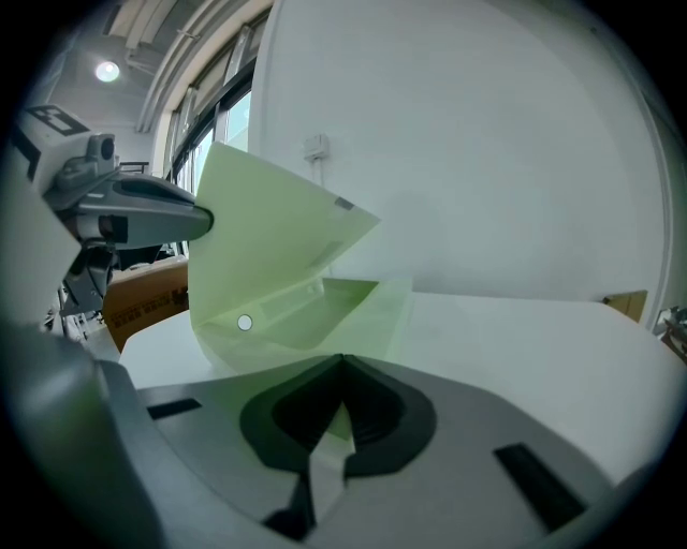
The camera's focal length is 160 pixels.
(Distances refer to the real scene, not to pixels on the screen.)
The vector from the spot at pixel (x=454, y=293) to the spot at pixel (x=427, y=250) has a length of 146 mm.
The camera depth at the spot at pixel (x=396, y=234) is 445 mm.
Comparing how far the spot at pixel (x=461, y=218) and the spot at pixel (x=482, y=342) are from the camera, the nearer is the spot at pixel (x=482, y=342).
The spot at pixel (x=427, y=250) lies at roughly 419 mm from the camera.
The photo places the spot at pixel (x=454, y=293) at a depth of 410 mm.
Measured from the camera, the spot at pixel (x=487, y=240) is 344 mm away.
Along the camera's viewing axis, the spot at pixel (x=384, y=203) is 438 mm out.
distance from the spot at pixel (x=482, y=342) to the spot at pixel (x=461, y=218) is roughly 322 mm
